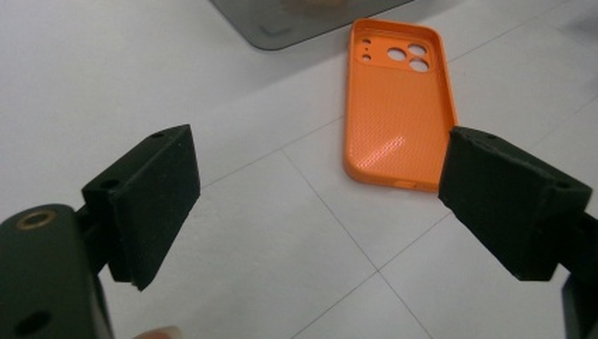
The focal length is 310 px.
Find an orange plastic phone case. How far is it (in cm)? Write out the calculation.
Position in the image: (401, 117)
Edges: (348, 102), (453, 107)
Size in the image = √((453 - 348)² + (107 - 102)²) = 105 px
Real size ≈ 7.7 cm
Depth = focal length · real size / size in the image = 310 · 7.7 / 105 = 22.7 cm
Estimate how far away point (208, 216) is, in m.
0.168
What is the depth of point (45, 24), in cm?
24.5
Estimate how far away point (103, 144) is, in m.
0.188
